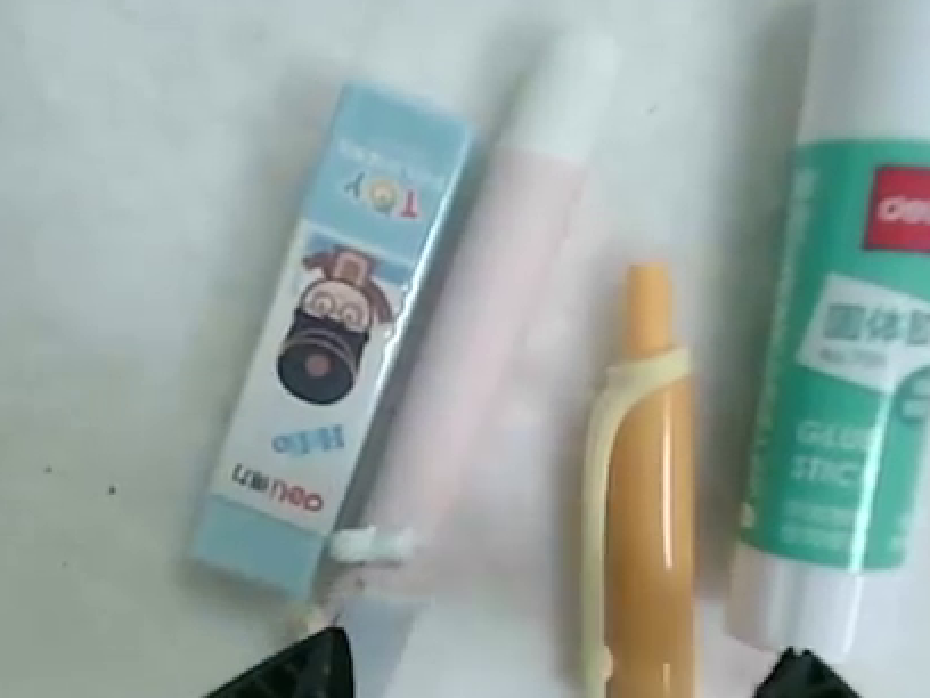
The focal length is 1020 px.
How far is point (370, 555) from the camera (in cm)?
12.9
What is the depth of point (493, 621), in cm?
14.3
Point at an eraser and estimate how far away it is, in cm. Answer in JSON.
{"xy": [333, 329], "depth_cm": 12.0}
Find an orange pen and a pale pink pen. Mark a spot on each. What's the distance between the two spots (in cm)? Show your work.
Orange pen: pixel (639, 639), depth ≈ 13.5 cm
Pale pink pen: pixel (491, 295), depth ≈ 12.5 cm
Difference in the image plane ≈ 4.8 cm
Depth difference = 13.5 - 12.5 = 1.0 cm
Distance = sqrt(difference in the image plane^2 + depth difference^2) = sqrt(4.8^2 + 1.0^2) = 4.9 cm
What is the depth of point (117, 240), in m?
0.132
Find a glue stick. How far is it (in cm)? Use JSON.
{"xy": [855, 295], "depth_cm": 11.6}
